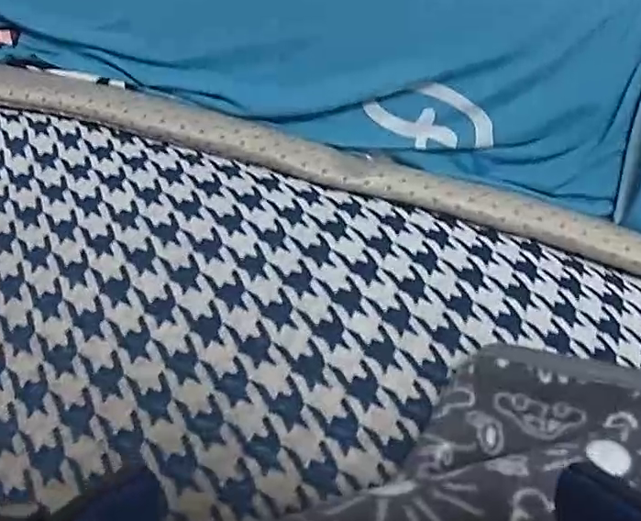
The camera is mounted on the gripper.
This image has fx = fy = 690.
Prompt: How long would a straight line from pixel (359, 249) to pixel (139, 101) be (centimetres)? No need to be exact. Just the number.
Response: 17

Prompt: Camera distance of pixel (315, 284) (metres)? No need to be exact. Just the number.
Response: 0.31

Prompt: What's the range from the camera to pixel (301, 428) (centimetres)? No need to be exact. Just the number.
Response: 26

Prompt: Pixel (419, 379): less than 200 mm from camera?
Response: nope

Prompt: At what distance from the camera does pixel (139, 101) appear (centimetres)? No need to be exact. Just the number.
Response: 40

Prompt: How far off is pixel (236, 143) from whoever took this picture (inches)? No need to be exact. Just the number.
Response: 15

